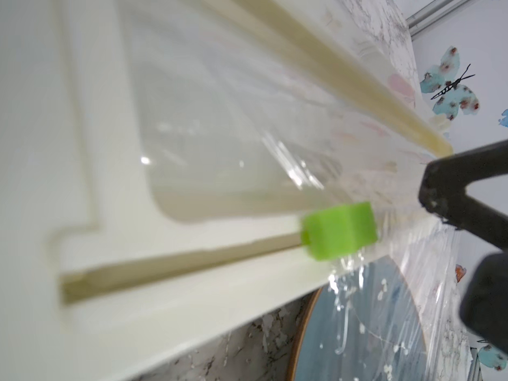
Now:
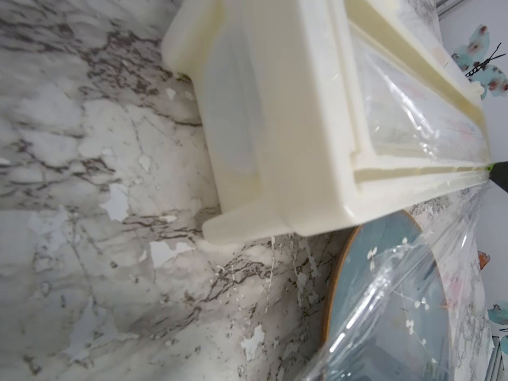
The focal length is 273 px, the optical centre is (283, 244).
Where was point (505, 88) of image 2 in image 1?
[475, 107]
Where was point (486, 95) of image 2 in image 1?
[457, 114]
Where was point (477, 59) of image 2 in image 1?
[448, 78]
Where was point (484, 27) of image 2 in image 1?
[454, 48]
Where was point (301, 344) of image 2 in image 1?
out of view
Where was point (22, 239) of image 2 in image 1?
out of view
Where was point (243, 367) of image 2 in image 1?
out of view
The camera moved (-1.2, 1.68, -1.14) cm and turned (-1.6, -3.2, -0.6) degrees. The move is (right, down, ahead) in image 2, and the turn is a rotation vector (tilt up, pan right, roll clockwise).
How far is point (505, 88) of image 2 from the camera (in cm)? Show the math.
In image 1: (475, 107)
Lens distortion: small, but non-square pixels can throw off triangulation
Depth by eye ≈ 57.2 cm
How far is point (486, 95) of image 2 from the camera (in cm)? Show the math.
In image 1: (457, 114)
Lens distortion: small, but non-square pixels can throw off triangulation
Depth by eye ≈ 59.3 cm
